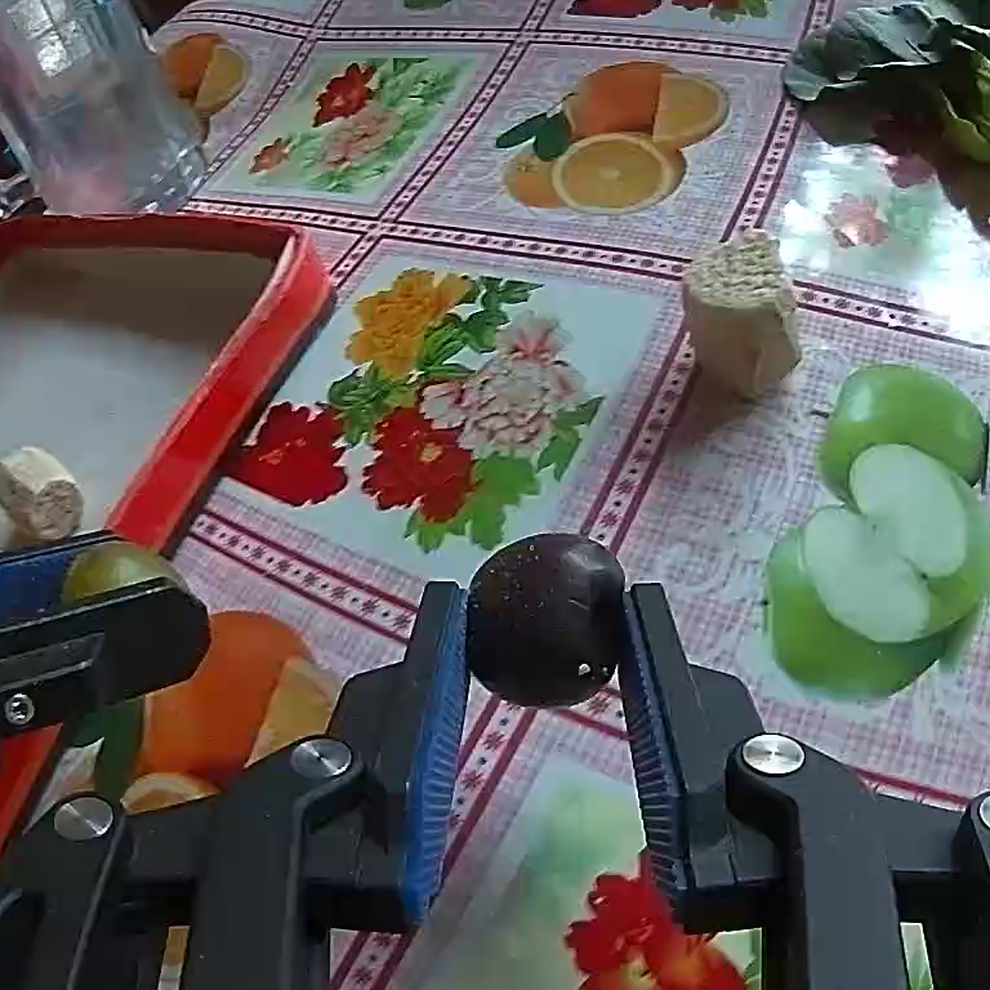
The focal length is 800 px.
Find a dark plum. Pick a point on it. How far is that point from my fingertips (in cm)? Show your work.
Where the fingertips would meet: pixel (543, 620), depth ~ 12.9 cm
Dark plum: pixel (547, 614), depth ~ 11.1 cm
Ahead = object depth - fingertip depth = 11.1 - 12.9 = -1.8 cm
Right of the fingertips ~ 0.0 cm
Down from the fingertips ~ -0.6 cm
Total distance = sqrt(ahead**2 + right**2 + down**2) = sqrt((-1.8)**2 + 0.0**2 + (-0.6)**2) = 1.9 cm
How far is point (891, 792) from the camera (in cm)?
12.6
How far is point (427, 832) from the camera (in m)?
0.076
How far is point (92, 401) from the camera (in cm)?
24.3
